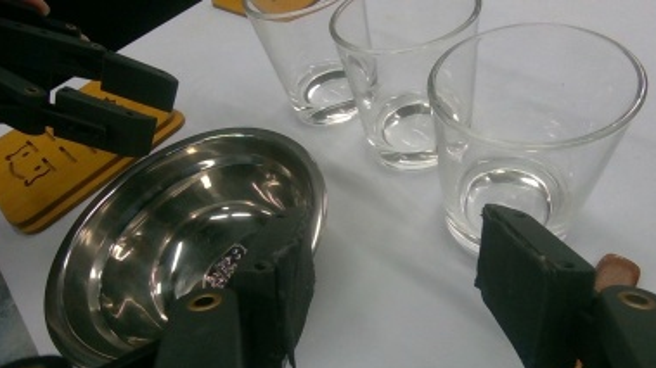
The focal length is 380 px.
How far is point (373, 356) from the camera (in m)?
0.17
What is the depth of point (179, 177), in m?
0.22
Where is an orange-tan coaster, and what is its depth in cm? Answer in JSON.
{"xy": [54, 170], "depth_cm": 29.2}
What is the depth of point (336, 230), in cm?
21.6
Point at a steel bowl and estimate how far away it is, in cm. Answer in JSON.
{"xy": [186, 208], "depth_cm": 22.2}
